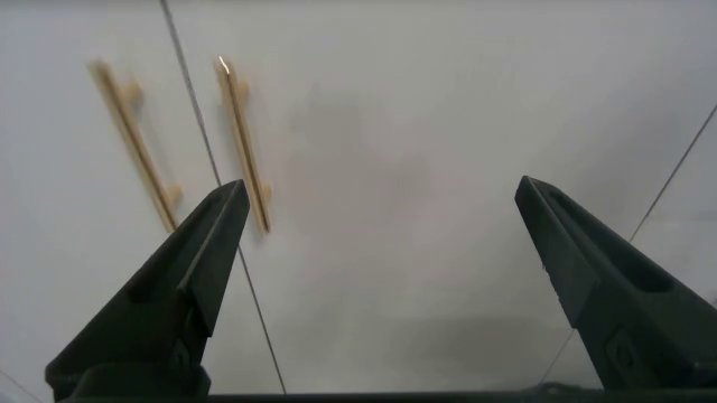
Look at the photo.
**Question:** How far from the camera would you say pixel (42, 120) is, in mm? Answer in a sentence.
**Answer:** Pixel (42, 120) lies at roughly 260 mm from the camera.

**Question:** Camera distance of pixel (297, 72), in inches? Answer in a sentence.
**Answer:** The depth of pixel (297, 72) is 9.6 in.

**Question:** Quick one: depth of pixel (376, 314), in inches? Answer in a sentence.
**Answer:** From the lens, pixel (376, 314) is about 17.2 in away.

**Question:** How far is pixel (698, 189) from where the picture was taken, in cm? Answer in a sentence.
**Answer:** Looking through the camera, pixel (698, 189) is about 32.4 cm away.

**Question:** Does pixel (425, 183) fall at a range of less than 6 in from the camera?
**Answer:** no

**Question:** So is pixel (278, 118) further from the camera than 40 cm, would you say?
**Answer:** no

